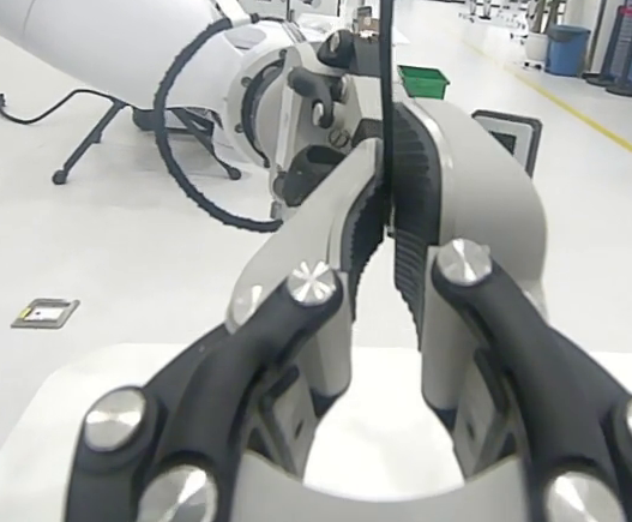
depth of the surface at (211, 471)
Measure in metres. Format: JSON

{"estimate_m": 0.071}

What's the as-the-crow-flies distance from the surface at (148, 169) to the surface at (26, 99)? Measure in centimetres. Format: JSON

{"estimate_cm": 123.2}

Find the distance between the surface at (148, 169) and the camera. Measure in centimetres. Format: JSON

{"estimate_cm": 242.5}

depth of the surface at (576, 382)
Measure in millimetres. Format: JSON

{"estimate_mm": 74}

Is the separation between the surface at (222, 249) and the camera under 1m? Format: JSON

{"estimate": false}

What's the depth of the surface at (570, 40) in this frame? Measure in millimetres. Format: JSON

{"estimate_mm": 4417}

